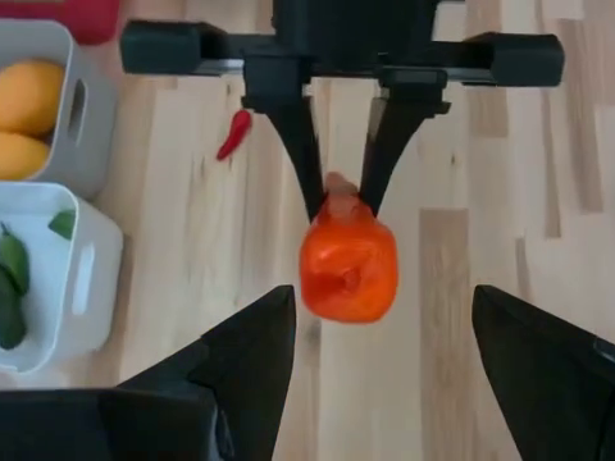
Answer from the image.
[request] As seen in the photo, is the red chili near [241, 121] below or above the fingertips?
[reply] above
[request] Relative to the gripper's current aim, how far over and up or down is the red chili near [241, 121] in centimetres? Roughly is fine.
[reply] left 11 cm and up 2 cm
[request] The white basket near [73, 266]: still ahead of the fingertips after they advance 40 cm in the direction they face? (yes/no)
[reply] no
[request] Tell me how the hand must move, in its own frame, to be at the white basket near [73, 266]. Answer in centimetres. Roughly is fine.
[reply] left 21 cm, down 7 cm and forward 18 cm
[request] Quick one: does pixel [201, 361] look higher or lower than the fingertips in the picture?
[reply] lower
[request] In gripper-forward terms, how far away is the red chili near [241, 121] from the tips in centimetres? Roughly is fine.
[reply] 32 cm
